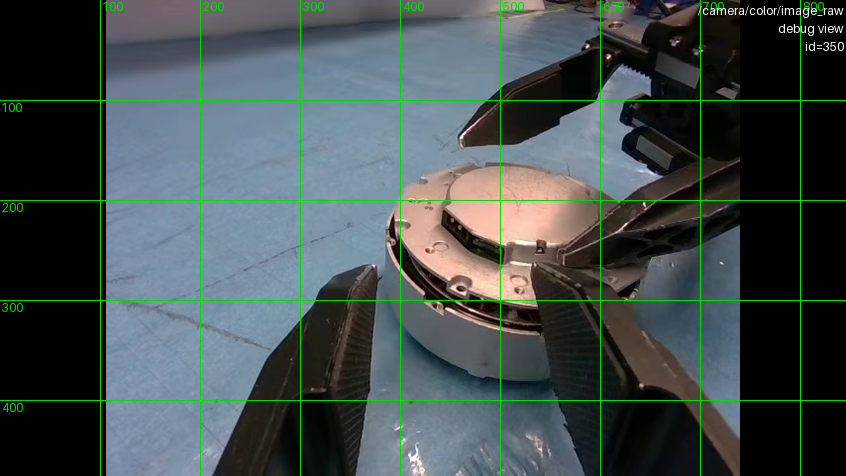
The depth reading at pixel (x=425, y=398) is 125mm.
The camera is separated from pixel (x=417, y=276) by 129mm.
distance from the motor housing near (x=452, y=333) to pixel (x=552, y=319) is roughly 34mm
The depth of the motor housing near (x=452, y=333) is 120mm.
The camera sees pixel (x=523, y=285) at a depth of 119mm.
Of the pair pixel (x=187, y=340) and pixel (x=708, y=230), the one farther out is pixel (x=187, y=340).
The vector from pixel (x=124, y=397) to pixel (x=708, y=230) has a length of 179mm.
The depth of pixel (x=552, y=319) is 97mm.
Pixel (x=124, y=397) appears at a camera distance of 115mm.
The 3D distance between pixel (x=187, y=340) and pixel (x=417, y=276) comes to 83mm.
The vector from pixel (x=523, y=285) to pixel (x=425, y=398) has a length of 48mm.
